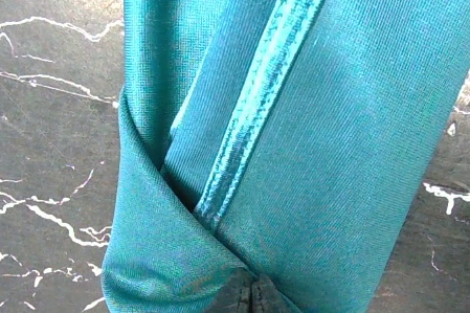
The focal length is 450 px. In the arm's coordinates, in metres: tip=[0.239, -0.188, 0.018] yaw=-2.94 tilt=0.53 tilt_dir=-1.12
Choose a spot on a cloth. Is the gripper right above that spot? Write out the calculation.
Cloth: at (297, 66)
Where the gripper would land: (253, 270)
Offset right in the image ≈ 0.014 m
Offset up in the image ≈ 0.067 m
Image right, in the arm's axes = (cos(yaw), sin(yaw)) = (cos(-2.94), sin(-2.94)) = (-0.980, -0.200)
Image up, in the arm's axes = (-sin(yaw), cos(yaw)) = (0.200, -0.980)
Move = offset right × image right + offset up × image up = 0.014 × (-0.980, -0.200) + 0.067 × (0.200, -0.980) = (0.000, -0.068) m
Target = tip + move = (0.239, -0.188) + (0.000, -0.068) = (0.239, -0.256) m
Distance to move = √(0.000² + (-0.068)²) = 0.068 m
Lined up (within 0.02 m)? 0.068 ≥ 0.02, so no
